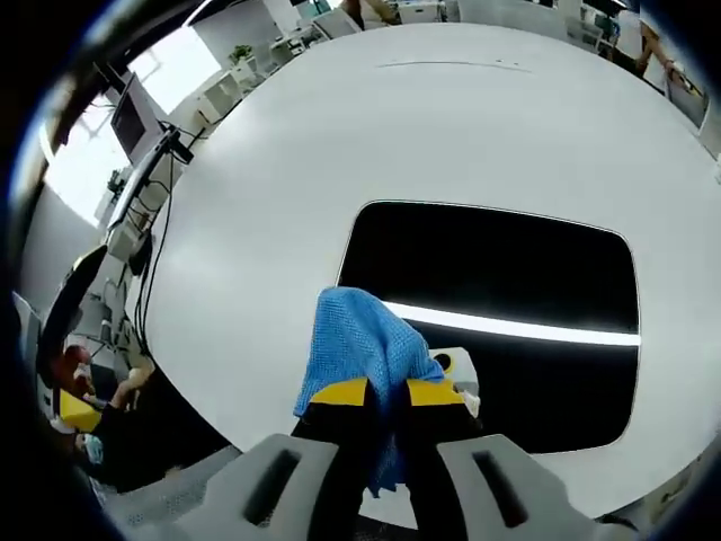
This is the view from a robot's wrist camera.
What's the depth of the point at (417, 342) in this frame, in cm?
I'd say 10.8 centimetres.

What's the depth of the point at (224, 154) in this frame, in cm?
I'd say 32.7 centimetres.

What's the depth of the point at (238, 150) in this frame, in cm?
I'd say 31.0 centimetres.

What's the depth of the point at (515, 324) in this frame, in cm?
I'd say 12.1 centimetres.

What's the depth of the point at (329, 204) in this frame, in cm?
I'd say 19.9 centimetres.

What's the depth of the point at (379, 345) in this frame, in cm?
I'd say 11.0 centimetres.

